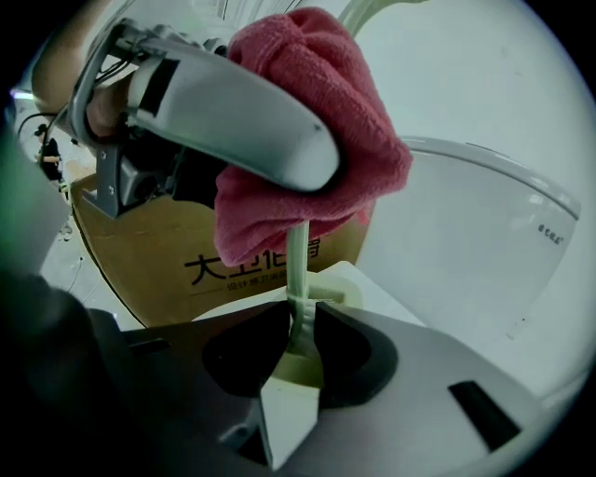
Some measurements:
farther of the brush at 296,256 and the point at 370,245: the point at 370,245
the point at 414,239 → the point at 212,277 length: 434 millimeters
the point at 244,294 vs the point at 212,277 nearer: the point at 212,277
camera range to the point at 342,237: 462 millimeters
the point at 414,239 camera range: 217 millimeters
